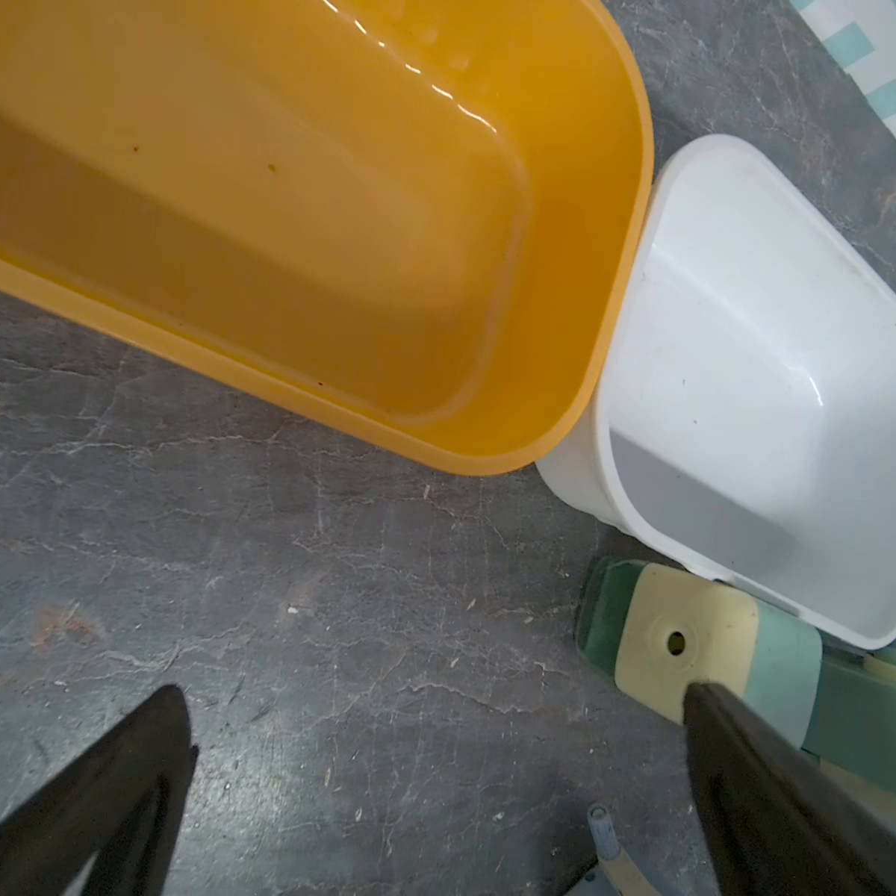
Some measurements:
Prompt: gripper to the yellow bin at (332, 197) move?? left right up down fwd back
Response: That's 3.9 cm left, 7.7 cm up and 15.3 cm forward.

